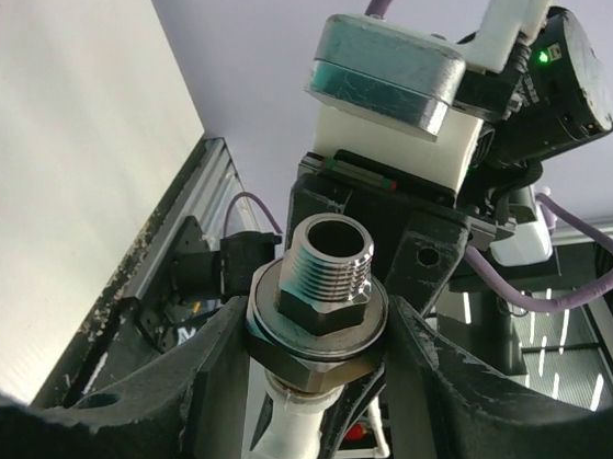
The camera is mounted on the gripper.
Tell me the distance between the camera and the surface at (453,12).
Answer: 65.9 centimetres
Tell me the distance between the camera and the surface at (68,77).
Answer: 47.8 centimetres
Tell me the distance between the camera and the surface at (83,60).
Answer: 50.4 centimetres
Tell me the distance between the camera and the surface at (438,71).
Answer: 12.9 centimetres
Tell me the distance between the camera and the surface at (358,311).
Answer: 12.3 centimetres
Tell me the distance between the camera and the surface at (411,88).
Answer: 13.0 centimetres
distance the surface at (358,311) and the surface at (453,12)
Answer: 65.5 centimetres
